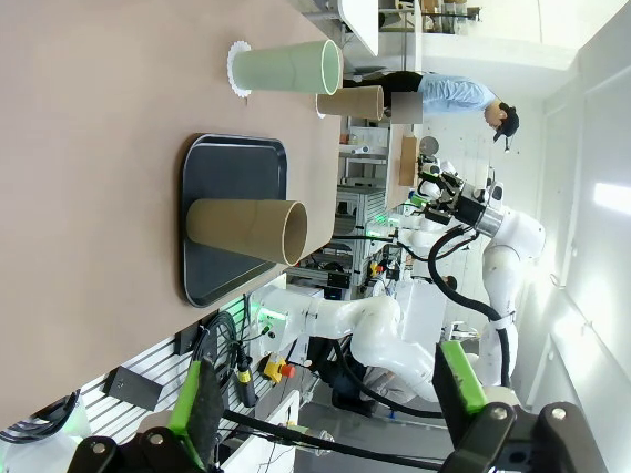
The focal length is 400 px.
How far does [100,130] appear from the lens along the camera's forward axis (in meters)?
0.38

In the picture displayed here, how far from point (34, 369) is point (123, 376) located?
12.93 inches

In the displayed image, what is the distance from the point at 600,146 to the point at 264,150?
3801 millimetres

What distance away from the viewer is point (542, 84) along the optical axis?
3.90m

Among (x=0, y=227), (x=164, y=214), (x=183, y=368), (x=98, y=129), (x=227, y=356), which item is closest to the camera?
(x=0, y=227)

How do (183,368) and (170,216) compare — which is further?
(183,368)

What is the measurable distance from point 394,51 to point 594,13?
3.01 metres

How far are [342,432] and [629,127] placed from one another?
3.93m

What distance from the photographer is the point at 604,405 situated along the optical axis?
8.186 ft

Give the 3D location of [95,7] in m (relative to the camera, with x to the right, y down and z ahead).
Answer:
(-0.231, -0.247, 0.332)

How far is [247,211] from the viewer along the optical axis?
0.52 meters

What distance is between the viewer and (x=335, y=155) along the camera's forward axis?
117.9 cm

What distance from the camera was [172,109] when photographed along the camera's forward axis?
0.49 m

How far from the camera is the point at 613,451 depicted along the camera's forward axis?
7.060 ft

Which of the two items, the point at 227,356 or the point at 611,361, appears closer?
the point at 227,356

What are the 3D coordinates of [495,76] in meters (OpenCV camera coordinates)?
(2.007, -1.768, 3.915)

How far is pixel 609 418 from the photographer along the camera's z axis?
2374 mm

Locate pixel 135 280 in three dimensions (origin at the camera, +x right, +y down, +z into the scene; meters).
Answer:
(-0.226, 0.056, 0.468)

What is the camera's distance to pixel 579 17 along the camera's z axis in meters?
3.78

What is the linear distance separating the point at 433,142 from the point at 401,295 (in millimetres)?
2548

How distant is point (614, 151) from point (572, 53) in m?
1.32

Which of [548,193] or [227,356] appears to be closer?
[227,356]

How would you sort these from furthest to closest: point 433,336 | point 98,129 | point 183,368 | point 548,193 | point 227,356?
point 548,193 → point 433,336 → point 227,356 → point 183,368 → point 98,129
